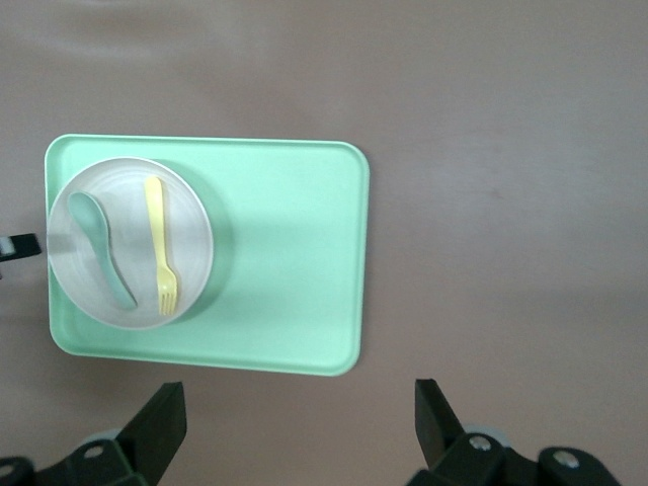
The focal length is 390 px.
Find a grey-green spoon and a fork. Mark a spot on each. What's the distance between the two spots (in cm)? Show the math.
Grey-green spoon: at (84, 208), depth ≈ 44.5 cm
Fork: at (167, 280), depth ≈ 45.8 cm
Gap in the image plane ≈ 12.4 cm
Depth gap = 45.8 − 44.5 = 1.3 cm
Straight-line distance = √(gap in the image plane² + depth gap²) = √(12.4² + 1.3²) = 12.5 cm
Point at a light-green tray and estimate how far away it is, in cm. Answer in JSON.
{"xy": [277, 308], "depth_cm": 46.1}
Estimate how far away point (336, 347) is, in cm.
45.9
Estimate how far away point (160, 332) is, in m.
0.48
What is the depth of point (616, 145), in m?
0.41
